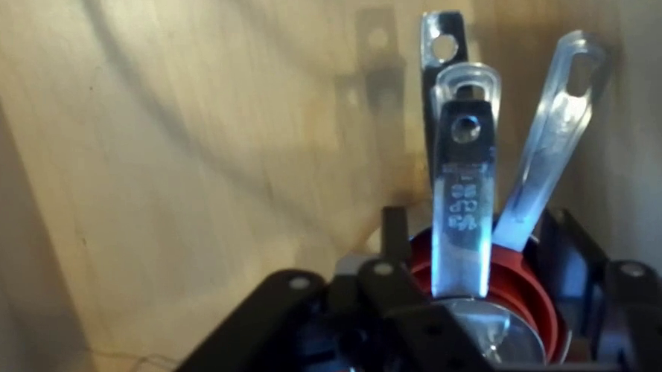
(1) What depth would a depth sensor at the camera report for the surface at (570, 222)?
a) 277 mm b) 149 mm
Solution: b
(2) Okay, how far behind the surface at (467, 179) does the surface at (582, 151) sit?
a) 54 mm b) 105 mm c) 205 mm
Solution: a
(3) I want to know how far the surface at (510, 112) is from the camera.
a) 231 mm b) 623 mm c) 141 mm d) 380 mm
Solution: a
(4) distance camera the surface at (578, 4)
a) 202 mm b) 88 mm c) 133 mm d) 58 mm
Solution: a
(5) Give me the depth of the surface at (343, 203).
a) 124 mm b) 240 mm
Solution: b
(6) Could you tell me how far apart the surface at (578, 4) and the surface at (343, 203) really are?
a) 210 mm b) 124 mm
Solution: b
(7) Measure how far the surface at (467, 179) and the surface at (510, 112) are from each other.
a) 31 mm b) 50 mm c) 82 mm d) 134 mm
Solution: c
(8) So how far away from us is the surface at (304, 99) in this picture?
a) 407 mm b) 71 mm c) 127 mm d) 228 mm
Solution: d
